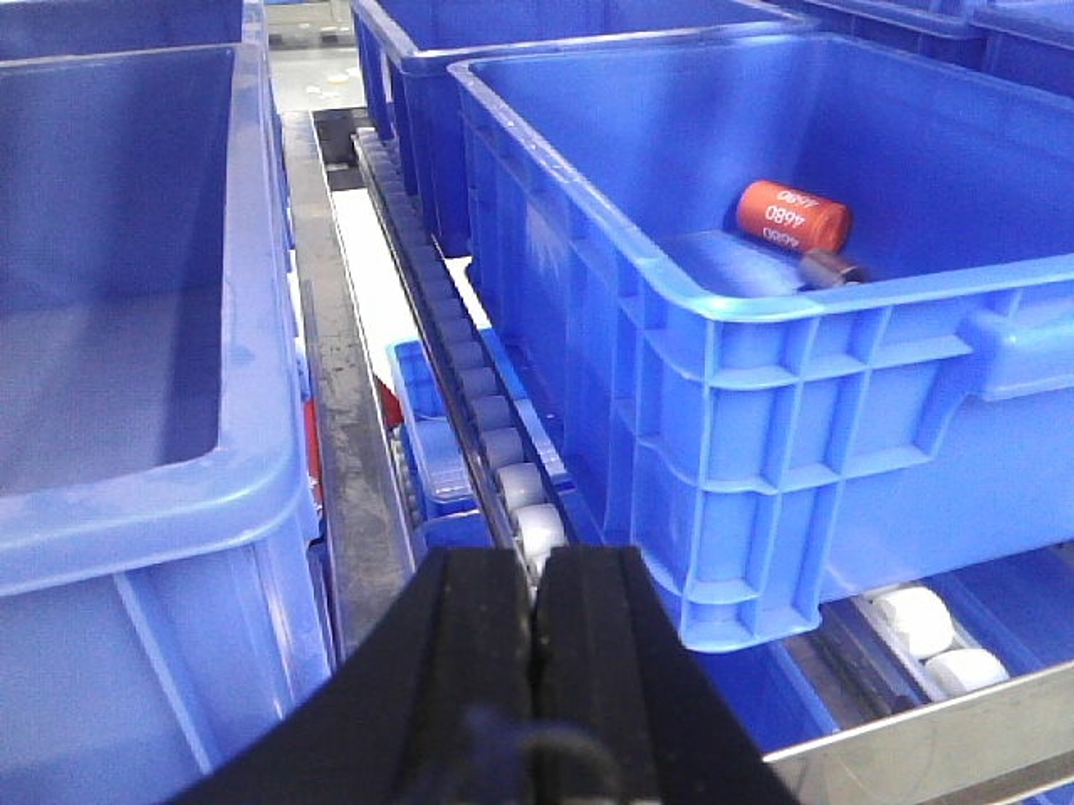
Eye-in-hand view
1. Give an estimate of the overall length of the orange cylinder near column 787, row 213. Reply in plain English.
Roughly 3.5 inches.
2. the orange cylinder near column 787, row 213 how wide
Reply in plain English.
Something like 1.8 inches.
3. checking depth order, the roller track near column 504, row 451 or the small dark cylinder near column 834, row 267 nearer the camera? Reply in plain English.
The nearer one is the roller track.
